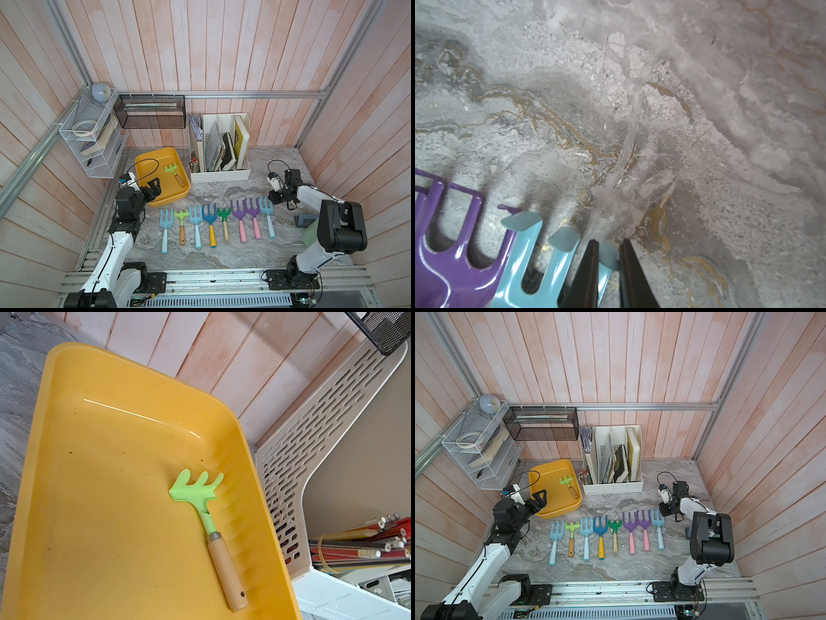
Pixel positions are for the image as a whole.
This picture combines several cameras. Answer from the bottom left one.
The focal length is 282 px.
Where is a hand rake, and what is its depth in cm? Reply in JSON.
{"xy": [208, 525], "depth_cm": 35.6}
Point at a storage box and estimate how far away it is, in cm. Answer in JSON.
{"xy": [116, 529], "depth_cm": 29.5}
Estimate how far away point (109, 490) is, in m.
0.314
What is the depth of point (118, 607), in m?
0.258
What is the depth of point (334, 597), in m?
0.352
